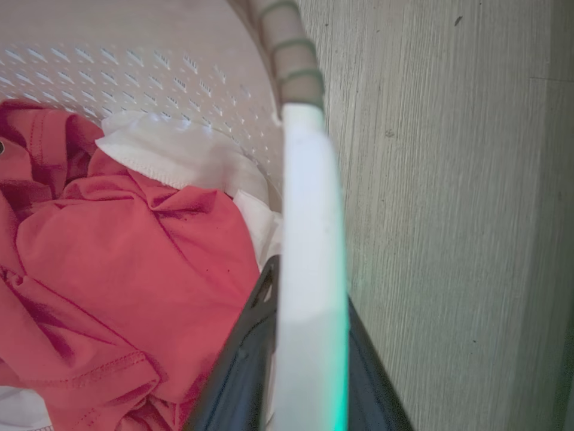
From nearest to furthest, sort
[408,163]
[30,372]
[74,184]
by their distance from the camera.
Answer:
[30,372], [74,184], [408,163]

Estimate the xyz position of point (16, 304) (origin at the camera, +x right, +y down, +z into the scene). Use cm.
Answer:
(-14.5, 4.8, 15.8)

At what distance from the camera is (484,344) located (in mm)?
198

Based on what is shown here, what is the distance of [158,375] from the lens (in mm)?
164

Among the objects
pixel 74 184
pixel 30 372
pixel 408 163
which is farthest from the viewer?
pixel 408 163

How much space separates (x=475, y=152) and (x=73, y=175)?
0.268m

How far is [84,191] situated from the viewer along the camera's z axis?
17.7cm

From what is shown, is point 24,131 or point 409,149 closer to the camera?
point 24,131

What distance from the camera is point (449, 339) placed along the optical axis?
202mm

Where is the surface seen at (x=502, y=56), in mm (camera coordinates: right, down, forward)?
(155, -114, 203)

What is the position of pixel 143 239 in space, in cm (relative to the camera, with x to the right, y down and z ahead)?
(-8.1, 1.3, 16.8)

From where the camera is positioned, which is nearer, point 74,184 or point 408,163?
point 74,184

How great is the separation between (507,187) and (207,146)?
0.668 ft

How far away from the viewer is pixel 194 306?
0.166 m

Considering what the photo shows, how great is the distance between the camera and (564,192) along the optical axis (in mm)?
191

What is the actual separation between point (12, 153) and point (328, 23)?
22.9cm

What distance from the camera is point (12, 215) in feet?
0.566

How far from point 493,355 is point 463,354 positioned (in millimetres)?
20

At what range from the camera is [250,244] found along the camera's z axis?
0.553 feet

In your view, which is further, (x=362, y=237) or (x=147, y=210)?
(x=362, y=237)

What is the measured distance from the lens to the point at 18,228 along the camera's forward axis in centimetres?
16.9

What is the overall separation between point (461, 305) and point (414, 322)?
0.113ft

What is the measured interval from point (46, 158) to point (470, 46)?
0.291 meters
